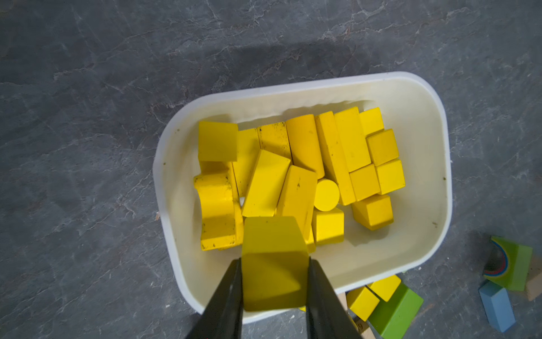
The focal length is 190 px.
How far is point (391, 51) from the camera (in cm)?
22.8
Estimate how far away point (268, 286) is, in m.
0.083
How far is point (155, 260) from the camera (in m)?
0.192
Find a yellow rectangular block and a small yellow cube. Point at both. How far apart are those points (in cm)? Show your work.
Yellow rectangular block: pixel (334, 158), depth ≈ 18.8 cm
Small yellow cube: pixel (381, 143), depth ≈ 19.6 cm
Gap across the image ≈ 5.4 cm
Depth gap = 19.6 − 18.8 = 0.8 cm
Total distance = √(gap across the image² + depth gap²) = √(5.4² + 0.8²) = 5.5 cm
